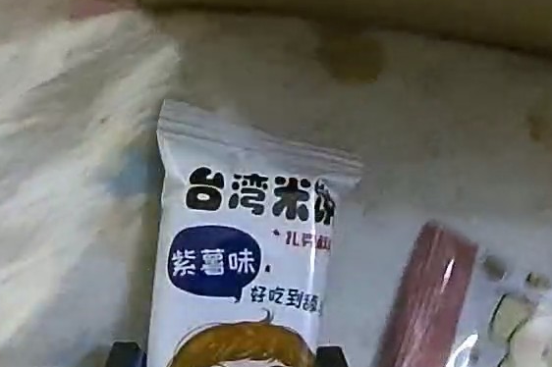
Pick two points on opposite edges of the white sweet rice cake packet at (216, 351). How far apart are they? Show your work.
True size ~ 3.1 cm
Endpoints: (148, 342), (314, 366)
Apparent size = sqrt((314 - 148)**2 + (366 - 342)**2) = 168 px
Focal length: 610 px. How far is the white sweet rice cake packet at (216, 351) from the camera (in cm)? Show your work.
Depth = focal length * true size / apparent size = 610 * 3.1 / 168 = 11.3 cm
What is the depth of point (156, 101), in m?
0.128
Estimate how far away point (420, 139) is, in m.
0.133
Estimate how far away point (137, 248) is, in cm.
12.3
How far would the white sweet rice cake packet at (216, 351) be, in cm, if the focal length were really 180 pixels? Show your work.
Depth = focal length * true size / apparent size = 180 * 3.1 / 168 = 3.3 cm
